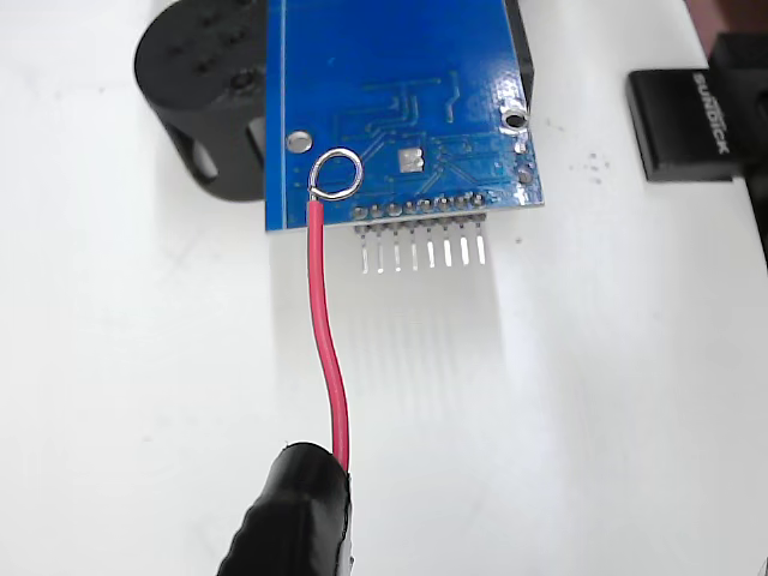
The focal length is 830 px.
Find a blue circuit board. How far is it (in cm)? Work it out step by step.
Location: (406, 83)
Endpoints: (268, 115), (508, 115)
Span in pixels = 508 - 268 = 240 px
Physical span: about 8.0 cm
Distance = focal length * physical span / span in pixels = 830 * 8.0 / 240 = 27.7 cm
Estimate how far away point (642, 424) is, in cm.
30.3
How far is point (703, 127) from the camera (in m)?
0.33
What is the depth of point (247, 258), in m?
0.34
